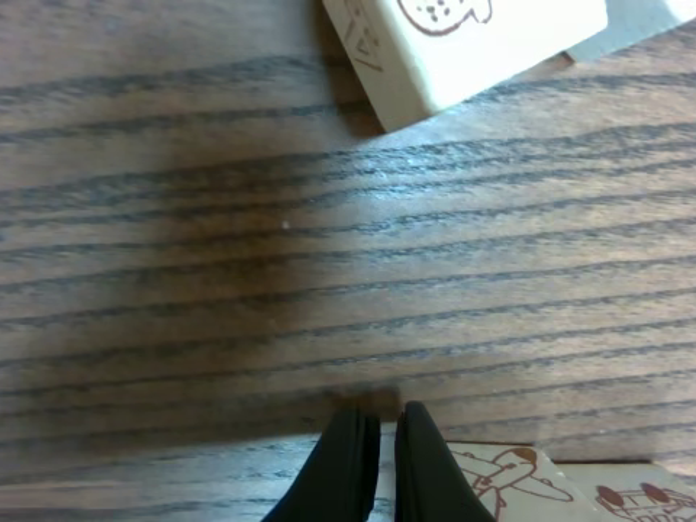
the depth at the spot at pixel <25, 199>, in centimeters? 8.6cm.
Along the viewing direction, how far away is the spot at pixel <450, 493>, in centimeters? 6.0cm.
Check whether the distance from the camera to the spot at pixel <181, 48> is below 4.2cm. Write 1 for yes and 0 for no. 0
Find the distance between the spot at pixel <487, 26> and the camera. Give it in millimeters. 61mm.
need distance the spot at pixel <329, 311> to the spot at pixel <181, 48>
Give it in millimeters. 56mm.
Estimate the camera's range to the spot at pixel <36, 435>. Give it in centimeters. 9.4cm.
